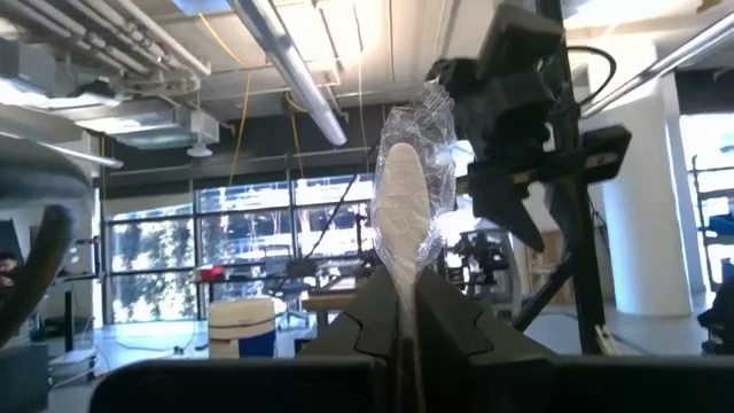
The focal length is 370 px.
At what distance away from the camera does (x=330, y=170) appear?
480.5cm

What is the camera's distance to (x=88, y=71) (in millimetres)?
3457

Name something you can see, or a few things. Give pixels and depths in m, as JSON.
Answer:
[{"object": "wrapped toothbrush", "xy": [404, 212], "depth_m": 0.101}]

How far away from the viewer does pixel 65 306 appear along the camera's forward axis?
385.1 centimetres

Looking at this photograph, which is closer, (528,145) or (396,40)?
(528,145)

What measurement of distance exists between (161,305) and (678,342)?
18.198 feet

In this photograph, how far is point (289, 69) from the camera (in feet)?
8.321

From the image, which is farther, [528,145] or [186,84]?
[186,84]

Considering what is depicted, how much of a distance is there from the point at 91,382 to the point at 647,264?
5.444m

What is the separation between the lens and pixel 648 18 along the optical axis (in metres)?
3.220

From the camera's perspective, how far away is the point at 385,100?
4.675 metres

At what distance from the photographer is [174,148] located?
16.264 feet

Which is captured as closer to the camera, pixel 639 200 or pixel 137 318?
pixel 639 200

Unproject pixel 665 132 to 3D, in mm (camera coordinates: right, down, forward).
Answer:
(3062, -800, 3795)

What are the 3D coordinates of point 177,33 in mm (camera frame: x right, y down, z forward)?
(-1726, -1582, 3306)

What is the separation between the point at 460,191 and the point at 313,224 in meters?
4.480

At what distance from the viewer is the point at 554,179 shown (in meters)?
0.317

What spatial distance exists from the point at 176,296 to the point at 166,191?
1386 mm
